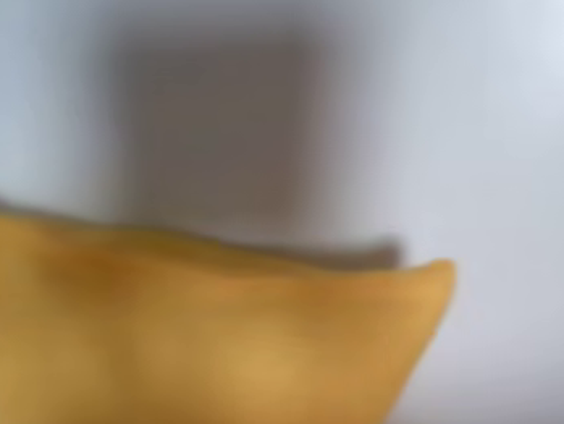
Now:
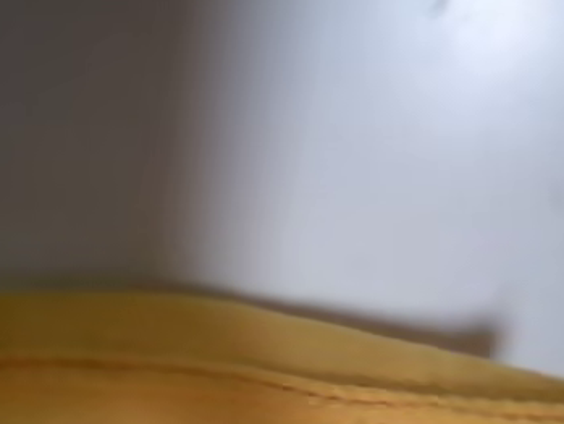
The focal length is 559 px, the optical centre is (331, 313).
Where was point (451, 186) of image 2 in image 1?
[501, 188]
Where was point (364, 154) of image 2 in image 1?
[428, 162]
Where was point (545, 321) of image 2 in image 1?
out of view
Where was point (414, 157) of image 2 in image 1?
[469, 165]
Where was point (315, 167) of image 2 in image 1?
[391, 171]
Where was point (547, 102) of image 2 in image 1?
out of view
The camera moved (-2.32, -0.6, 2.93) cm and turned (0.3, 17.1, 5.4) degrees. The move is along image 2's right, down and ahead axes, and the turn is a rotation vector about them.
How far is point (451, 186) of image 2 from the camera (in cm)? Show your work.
Match in image 1: (501, 188)
Lens distortion: small
Without the rotation = (501, 188) rotated by (-0.3, -17.1, -5.4) degrees = (318, 189)
Shift in x = 318 - 451 = -133 px
Pixels from centre = 318 - 331 = -13 px
Depth = (focal length * move right - pixels from centre * move ahead) / shift = (559 * (-2.32) - (-13) * 2.93) / (-133) = (-1296.88 - (-38.09)) / (-133) = -1258.79 / (-133) = 9.5 cm
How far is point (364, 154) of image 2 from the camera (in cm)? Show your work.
Match in image 1: (428, 162)
Lens distortion: small
Without the rotation = (428, 162) rotated by (-0.3, -17.1, -5.4) degrees = (246, 165)
Shift in x = 246 - 364 = -118 px
Pixels from centre = 246 - 331 = -85 px
Depth = (focal length * move right - pixels from centre * move ahead) / shift = (559 * (-2.32) - (-85) * 2.93) / (-118) = (-1296.88 - (-249.05)) / (-118) = -1047.83 / (-118) = 8.9 cm
